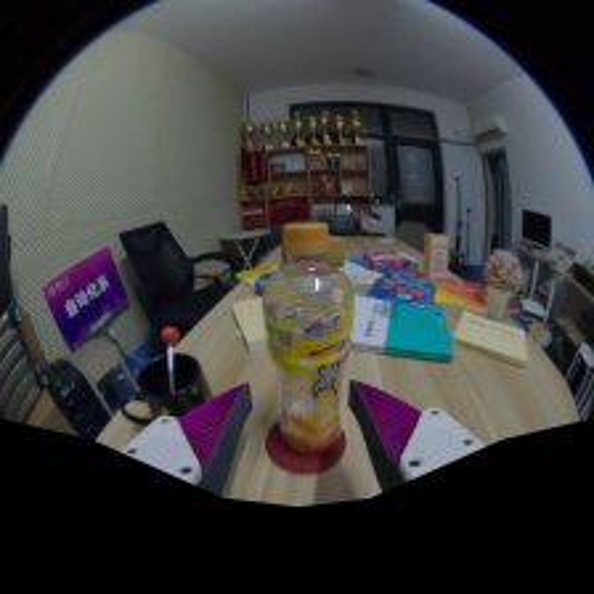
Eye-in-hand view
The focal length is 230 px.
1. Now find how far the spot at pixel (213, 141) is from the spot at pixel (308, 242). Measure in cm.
285.2 cm
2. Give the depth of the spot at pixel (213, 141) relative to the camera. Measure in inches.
84.5 in
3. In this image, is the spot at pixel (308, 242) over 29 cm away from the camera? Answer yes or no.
no
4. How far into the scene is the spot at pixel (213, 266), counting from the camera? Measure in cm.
243.8 cm
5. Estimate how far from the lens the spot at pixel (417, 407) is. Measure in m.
0.257 m
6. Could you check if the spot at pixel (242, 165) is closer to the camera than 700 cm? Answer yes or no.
yes
